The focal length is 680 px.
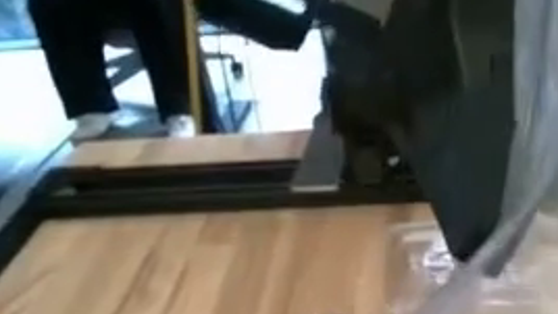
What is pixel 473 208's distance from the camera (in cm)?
12.8

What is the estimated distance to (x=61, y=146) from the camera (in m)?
3.00

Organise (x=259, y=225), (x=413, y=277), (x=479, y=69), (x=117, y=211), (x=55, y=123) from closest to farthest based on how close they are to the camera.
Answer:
(x=479, y=69), (x=413, y=277), (x=259, y=225), (x=117, y=211), (x=55, y=123)

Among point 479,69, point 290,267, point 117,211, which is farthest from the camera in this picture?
point 117,211

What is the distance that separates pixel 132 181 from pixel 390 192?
308mm

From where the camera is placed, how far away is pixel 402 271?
600 millimetres

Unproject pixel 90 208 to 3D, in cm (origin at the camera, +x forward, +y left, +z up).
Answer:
(79.5, 20.3, -6.0)

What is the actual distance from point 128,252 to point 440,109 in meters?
0.60

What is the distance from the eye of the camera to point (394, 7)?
17.1cm

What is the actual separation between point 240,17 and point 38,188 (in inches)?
27.24

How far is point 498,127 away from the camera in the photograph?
0.14 meters

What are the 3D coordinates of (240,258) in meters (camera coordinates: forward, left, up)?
(0.670, 0.036, -0.100)

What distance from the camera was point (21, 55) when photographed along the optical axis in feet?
13.63

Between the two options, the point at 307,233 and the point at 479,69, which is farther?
the point at 307,233

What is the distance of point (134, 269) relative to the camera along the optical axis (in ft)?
2.26

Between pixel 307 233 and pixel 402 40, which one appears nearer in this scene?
pixel 402 40

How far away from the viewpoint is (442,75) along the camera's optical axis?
156 millimetres

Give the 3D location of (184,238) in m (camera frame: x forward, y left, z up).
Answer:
(0.720, 0.094, -0.085)

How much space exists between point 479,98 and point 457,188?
0.083 ft

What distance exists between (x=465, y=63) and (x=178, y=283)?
1.764 ft

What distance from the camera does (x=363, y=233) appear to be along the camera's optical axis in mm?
664

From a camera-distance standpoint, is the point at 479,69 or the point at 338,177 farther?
the point at 338,177

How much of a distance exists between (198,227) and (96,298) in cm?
12.8
